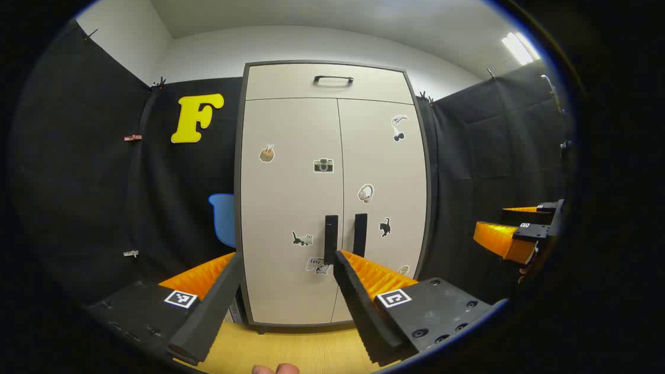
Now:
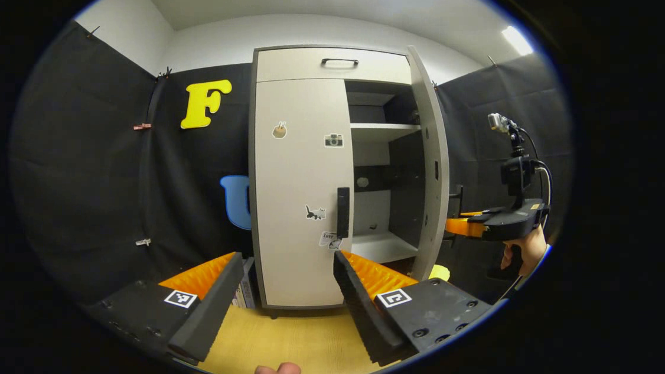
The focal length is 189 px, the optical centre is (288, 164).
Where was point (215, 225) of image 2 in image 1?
[202, 241]
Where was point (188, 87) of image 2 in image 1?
[180, 100]
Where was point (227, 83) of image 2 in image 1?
[219, 97]
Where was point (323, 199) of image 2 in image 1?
[311, 225]
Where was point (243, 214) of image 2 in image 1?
[230, 232]
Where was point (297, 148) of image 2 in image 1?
[285, 171]
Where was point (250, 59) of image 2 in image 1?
[241, 73]
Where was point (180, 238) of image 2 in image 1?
[168, 252]
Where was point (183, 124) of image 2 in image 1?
[174, 138]
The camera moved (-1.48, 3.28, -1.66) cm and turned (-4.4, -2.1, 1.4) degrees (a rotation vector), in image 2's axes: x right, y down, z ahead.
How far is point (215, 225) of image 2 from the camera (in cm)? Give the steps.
Same point in image 1: (202, 241)
Lens distortion: too large to triangulate
Depth ≈ 89.9 cm
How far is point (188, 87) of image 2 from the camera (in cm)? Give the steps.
Same point in image 1: (180, 100)
Lens distortion: too large to triangulate
Depth ≈ 92.5 cm
